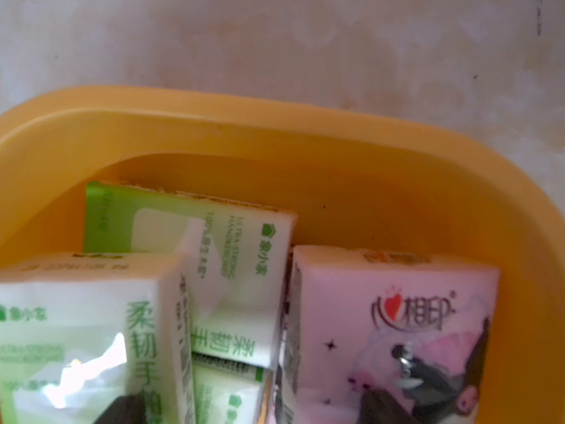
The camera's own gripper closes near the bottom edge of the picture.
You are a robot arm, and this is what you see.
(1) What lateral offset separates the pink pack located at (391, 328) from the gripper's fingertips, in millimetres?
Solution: right 35 millimeters
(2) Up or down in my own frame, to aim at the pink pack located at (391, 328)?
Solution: up
